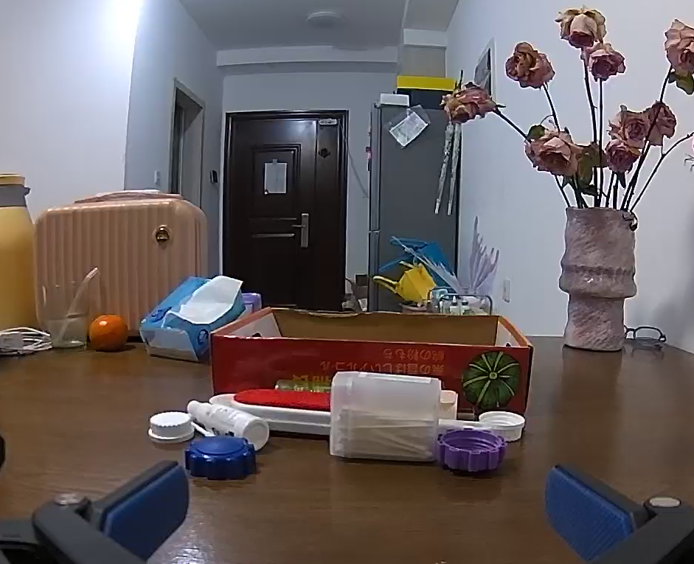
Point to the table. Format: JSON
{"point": [626, 396]}
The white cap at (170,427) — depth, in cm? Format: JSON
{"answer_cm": 43.4}
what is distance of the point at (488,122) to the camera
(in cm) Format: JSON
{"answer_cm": 258.0}
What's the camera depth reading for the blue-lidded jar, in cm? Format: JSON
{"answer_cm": null}
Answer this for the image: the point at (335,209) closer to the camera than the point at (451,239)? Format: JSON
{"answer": false}
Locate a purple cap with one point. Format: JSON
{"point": [473, 449]}
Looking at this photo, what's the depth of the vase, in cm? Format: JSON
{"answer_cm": 82.5}
